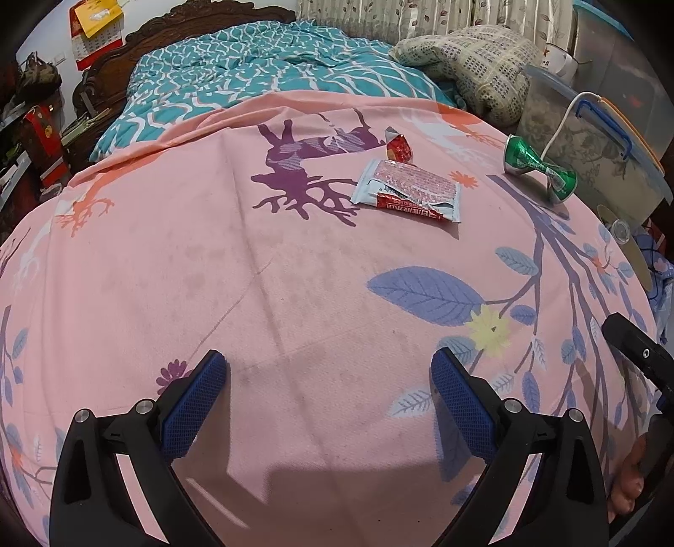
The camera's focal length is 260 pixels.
Along the viewing direction, how far away is the teal patterned quilt seen at (261,72)? No need to be exact. Tell me briefly.
Answer: The teal patterned quilt seen at (261,72) sits about 59 cm away.
Quick one: depth of the flattened snack wrapper seen at (407,190)? No need to be exact. Tell me briefly.
Answer: Close to 19 cm.
What is the distance between point (261,293) and the teal patterned quilt seen at (261,72), measured point to point? No need to be exact. Tell me briefly.
Answer: Just about 83 cm.
Point (303,301) and point (548,251): which one is nearer to the camera? Tell me briefly.
Answer: It looks like point (303,301) is nearer.
Work out how far the small crumpled red wrapper seen at (400,146) is from the camera's viewpoint. No need to be exact. Tell me briefly.
Answer: Close to 21 cm.
Which is at a greater distance from the camera, point (465,183) or the pink sheet seen at (295,274)? Tell me briefly.
Answer: Point (465,183) lies farther out.
Next: point (261,293) or point (304,478), which is closer to the camera? Tell me briefly.
Answer: It's point (304,478).
Give the 3D distance separating point (465,183) and the small crumpled red wrapper seen at (400,146). No need to be exact. Tell me briefly.
Answer: I get 8 cm.
